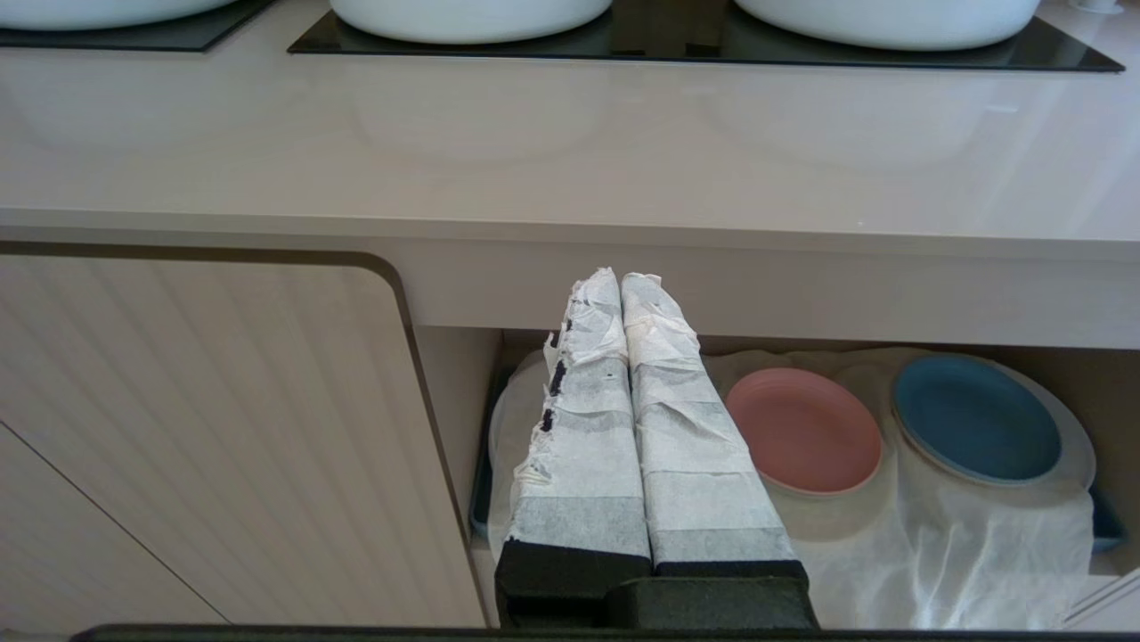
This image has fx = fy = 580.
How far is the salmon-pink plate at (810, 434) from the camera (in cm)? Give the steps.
Actual span ≈ 17.9 cm
Edge pixels: (778, 368), (839, 492)
Apparent span = √((839 − 778)² + (492 − 368)²) = 138 px
Depth = focal length × actual span ÷ apparent span = 580 × 17.9 ÷ 138 = 75.2 cm
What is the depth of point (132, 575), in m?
0.77
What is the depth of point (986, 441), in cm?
72.2
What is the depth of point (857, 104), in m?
0.48
